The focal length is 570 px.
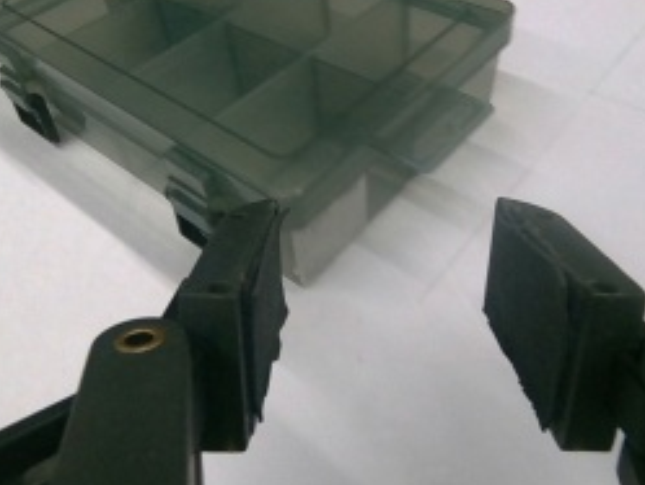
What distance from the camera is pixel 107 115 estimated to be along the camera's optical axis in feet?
0.66

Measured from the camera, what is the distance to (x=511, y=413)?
0.524 feet

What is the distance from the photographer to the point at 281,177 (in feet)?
0.53

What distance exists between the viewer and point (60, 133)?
0.26 meters

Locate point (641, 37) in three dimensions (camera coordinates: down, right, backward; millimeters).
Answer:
(-100, 156, -267)

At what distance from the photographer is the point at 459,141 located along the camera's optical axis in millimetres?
228

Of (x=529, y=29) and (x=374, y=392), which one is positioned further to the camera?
(x=529, y=29)

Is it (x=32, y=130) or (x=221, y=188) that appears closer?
(x=221, y=188)

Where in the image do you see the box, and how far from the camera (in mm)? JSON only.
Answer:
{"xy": [247, 63], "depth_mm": 229}

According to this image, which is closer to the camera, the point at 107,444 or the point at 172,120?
the point at 107,444

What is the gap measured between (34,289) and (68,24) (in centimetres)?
11.3

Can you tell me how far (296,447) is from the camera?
0.16 metres

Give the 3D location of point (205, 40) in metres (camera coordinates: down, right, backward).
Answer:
(-0.082, -0.047, -0.227)

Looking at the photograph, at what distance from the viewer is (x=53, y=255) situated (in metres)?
0.21

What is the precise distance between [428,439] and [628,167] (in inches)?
5.35

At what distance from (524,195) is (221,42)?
5.36 inches

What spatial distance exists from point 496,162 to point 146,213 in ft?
0.46

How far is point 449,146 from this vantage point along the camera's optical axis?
0.23 metres
